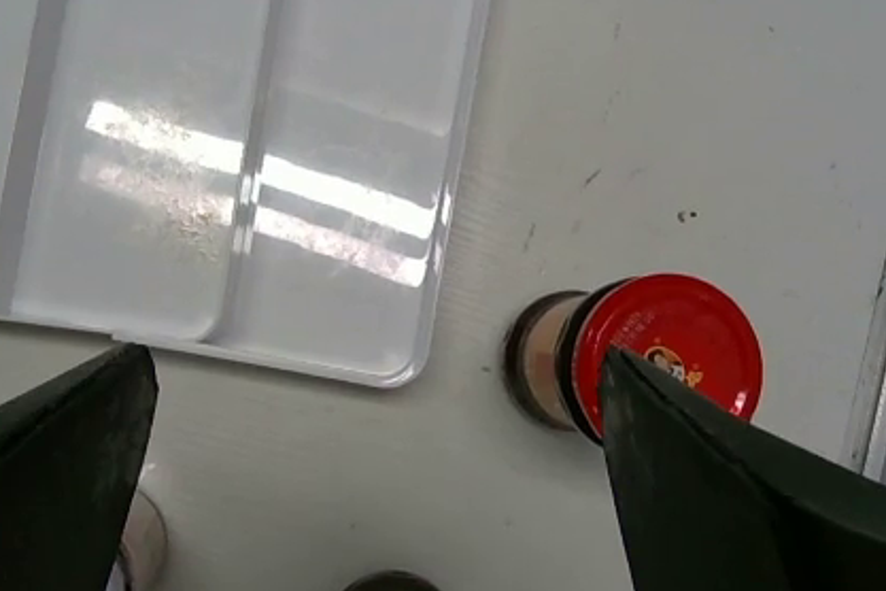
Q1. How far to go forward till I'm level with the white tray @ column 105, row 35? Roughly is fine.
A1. 258 mm

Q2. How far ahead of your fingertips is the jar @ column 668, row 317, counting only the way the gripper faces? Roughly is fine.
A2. 85 mm

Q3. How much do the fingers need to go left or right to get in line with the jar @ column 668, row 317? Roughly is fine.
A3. 93 mm right

